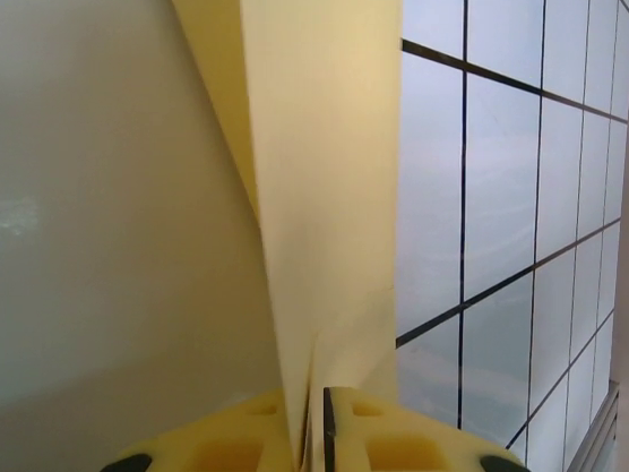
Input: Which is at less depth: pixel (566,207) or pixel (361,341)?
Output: Pixel (361,341).
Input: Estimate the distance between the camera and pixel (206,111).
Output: 94 mm.
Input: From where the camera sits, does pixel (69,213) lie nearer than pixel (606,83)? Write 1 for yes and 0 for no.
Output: 1
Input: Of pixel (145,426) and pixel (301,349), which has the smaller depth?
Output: Pixel (145,426).
